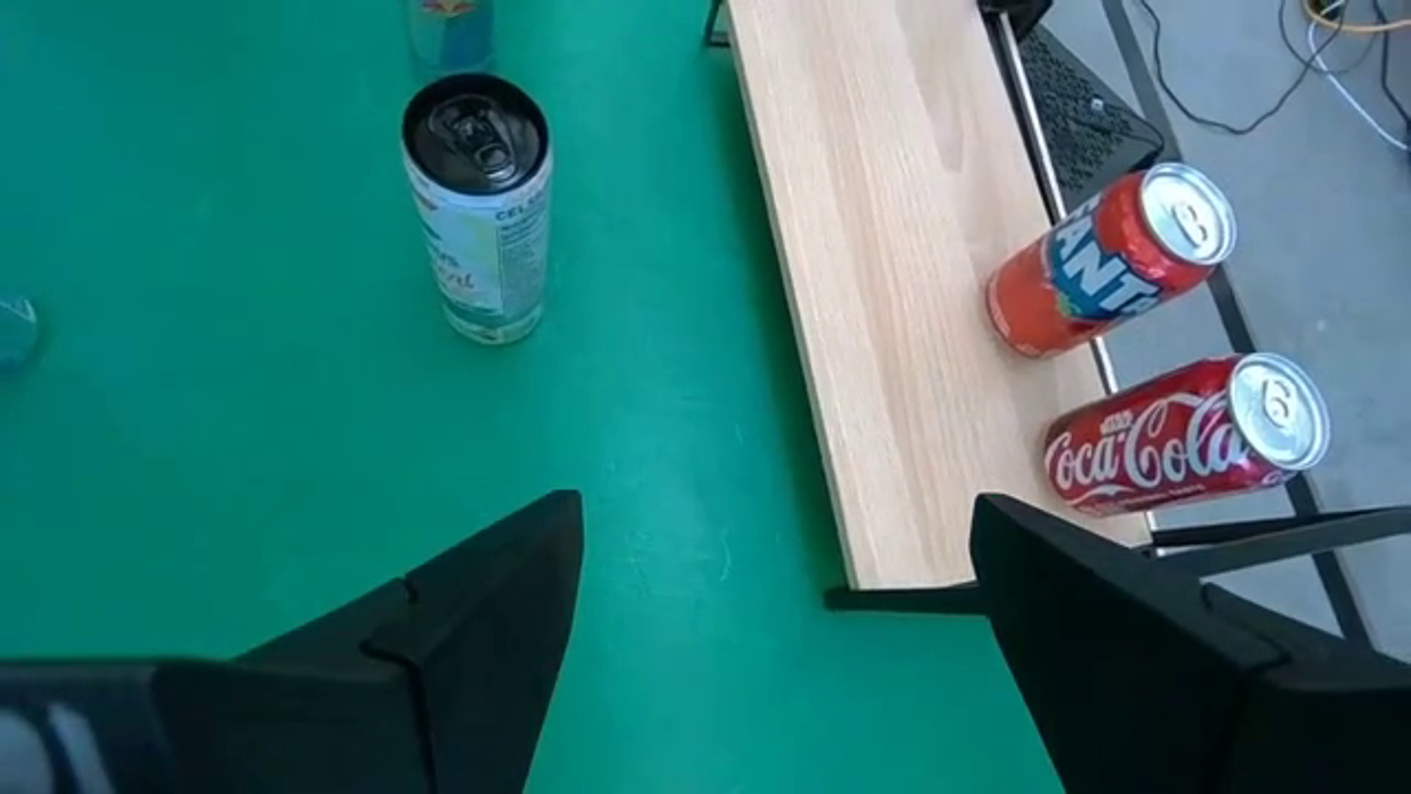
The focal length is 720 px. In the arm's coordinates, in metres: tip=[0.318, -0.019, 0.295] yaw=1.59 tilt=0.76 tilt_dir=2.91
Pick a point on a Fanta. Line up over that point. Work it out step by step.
Fanta: at (1096, 259)
Going straight down, the gripper lands at: (607, 632)
Error right in the picture ≈ 0.216 m
Error up in the picture ≈ 0.170 m
Picture right, in the arm's axes = (cos(yaw), sin(yaw)) = (cos(1.59), sin(1.59)) = (-0.019, 1.000)
Picture up, in the arm's axes = (-sin(yaw), cos(yaw)) = (-1.000, -0.019)
Move = error right × picture right + error up × picture up = 0.216 × (-0.019, 1.000) + 0.170 × (-1.000, -0.019) = (-0.174, 0.213) m
Goal = tip + move = (0.318, -0.019) + (-0.174, 0.213) = (0.144, 0.194) m
Distance to move = √((-0.174)² + 0.213²) = 0.275 m
Lined up before moving (within 0.02 m)? 0.275 ≥ 0.02, so no
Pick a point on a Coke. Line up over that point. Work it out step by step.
Coke: at (1191, 440)
Going straight down, the gripper lands at: (607, 632)
Error right in the picture ≈ 0.246 m
Error up in the picture ≈ 0.078 m
Picture right, in the arm's axes = (cos(yaw), sin(yaw)) = (cos(1.59), sin(1.59)) = (-0.019, 1.000)
Picture up, in the arm's axes = (-sin(yaw), cos(yaw)) = (-1.000, -0.019)
Move = error right × picture right + error up × picture up = 0.246 × (-0.019, 1.000) + 0.078 × (-1.000, -0.019) = (-0.083, 0.245) m
Goal = tip + move = (0.318, -0.019) + (-0.083, 0.245) = (0.235, 0.226) m
Distance to move = √((-0.083)² + 0.245²) = 0.259 m
Lined up before moving (within 0.02 m)? 0.259 ≥ 0.02, so no
